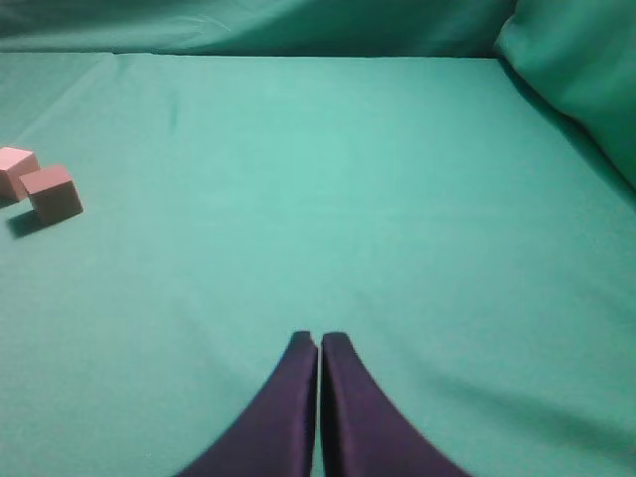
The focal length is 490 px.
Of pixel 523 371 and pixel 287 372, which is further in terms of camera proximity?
pixel 523 371

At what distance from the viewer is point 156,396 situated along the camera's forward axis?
25.1cm

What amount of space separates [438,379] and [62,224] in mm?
283

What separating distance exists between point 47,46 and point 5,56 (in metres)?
0.058

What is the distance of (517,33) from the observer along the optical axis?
24.06 inches

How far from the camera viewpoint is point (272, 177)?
0.412 metres

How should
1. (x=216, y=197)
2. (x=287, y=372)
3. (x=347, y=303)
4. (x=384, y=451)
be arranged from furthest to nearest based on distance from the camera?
(x=216, y=197)
(x=347, y=303)
(x=287, y=372)
(x=384, y=451)

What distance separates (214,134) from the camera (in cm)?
47.2

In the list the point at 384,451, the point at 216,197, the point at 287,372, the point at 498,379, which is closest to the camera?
the point at 384,451

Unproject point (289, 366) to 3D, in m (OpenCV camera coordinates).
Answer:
(-0.006, 0.029, 0.096)

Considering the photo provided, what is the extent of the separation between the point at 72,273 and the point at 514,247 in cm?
29.4

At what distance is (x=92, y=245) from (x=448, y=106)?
0.370 m

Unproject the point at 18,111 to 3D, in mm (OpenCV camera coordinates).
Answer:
(-316, -114, 514)

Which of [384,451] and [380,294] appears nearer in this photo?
[384,451]

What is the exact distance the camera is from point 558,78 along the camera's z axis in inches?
19.57

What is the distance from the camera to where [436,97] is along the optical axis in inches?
21.12

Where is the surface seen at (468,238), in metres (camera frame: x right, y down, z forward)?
(0.105, 0.012, 0.345)

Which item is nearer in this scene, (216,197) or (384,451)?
(384,451)

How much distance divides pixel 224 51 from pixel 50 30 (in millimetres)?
253

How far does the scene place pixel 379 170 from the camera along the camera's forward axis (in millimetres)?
418

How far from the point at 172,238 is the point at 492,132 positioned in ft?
1.020

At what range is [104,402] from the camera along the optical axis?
0.810 feet

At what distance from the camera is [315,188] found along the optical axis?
15.67 inches
